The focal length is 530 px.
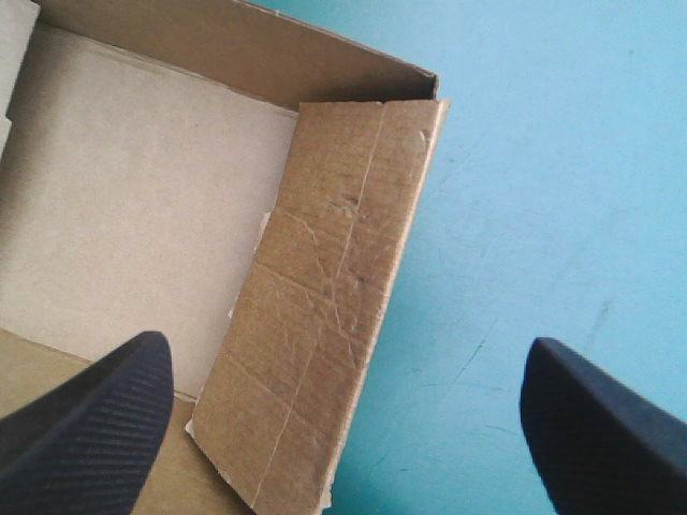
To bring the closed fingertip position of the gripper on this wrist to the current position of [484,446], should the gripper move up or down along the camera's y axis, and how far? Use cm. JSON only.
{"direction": "down", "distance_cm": 8.9}

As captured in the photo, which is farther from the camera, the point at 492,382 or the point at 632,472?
the point at 492,382

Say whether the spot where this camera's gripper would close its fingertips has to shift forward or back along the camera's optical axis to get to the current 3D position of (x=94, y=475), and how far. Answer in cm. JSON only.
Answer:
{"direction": "back", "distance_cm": 3.4}

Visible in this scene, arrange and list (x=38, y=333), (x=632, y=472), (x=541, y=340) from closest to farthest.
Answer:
(x=632, y=472), (x=541, y=340), (x=38, y=333)

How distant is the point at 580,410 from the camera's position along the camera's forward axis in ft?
0.316

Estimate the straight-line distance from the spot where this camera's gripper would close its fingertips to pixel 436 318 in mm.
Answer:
192

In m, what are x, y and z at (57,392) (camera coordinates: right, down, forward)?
(-0.048, 0.027, 0.090)

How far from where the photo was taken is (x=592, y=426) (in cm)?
9.2

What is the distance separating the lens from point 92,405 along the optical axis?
0.087m

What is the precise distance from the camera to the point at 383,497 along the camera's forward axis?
11.90 inches

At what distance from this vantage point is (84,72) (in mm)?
305

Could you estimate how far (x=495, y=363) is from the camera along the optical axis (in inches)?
12.01

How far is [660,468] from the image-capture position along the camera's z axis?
7.3 cm

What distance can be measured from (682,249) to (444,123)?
0.500 ft

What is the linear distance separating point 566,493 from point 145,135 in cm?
27.6

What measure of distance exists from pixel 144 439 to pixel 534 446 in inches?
3.21

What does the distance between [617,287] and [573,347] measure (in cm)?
4.3

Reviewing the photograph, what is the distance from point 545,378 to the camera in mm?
109

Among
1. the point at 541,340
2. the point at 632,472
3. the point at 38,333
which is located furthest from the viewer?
the point at 38,333

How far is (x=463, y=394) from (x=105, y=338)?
8.08 inches

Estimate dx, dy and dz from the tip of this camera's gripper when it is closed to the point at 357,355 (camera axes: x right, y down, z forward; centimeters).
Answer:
(0.4, 1.1, 6.3)

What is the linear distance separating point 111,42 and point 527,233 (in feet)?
0.853

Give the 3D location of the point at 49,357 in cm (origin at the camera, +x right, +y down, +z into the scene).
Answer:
(-15.7, 6.7, 28.8)

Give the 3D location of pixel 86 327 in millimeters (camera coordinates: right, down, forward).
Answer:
(-144, 54, 301)

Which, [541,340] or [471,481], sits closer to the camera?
[541,340]

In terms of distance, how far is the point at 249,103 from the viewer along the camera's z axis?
30.6 cm

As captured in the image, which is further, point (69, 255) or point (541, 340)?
point (69, 255)
